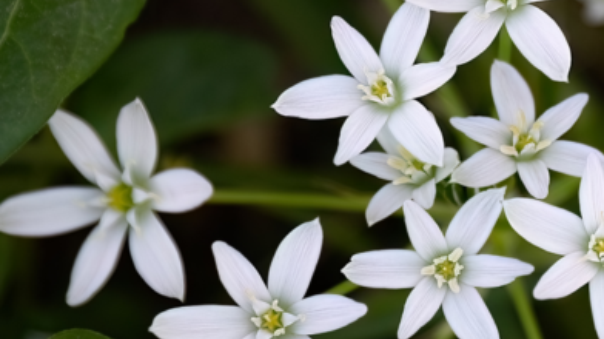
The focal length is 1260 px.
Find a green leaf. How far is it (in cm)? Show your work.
Location: (181, 82)
Endpoints: (68, 100), (278, 71)
Size in pixels = sqrt((278 - 68)^2 + (100 - 71)^2) = 212 px
Physical size ≈ 4.9 cm
Distance = focal length * physical size / size in pixels = 1260 * 4.9 / 212 = 29.1 cm
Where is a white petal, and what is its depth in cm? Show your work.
Location: (204, 325)
Endpoints: (148, 328), (253, 325)
Size in pixels = sqrt((253 - 148)^2 + (328 - 325)^2) = 105 px
Physical size ≈ 1.7 cm
Distance = focal length * physical size / size in pixels = 1260 * 1.7 / 105 = 20.4 cm
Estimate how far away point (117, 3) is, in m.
0.221
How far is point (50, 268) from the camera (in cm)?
32.1
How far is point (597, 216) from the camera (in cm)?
20.9
